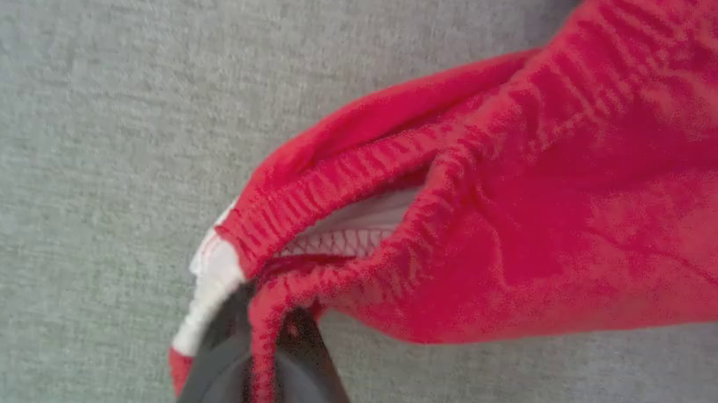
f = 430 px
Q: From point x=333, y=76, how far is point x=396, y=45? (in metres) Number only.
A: 0.020
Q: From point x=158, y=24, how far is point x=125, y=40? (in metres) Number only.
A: 0.009
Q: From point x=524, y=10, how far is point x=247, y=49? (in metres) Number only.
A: 0.080
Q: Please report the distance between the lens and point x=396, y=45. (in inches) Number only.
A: 4.9
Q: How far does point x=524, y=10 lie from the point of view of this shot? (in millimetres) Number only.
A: 135
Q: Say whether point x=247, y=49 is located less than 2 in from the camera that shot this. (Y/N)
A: N
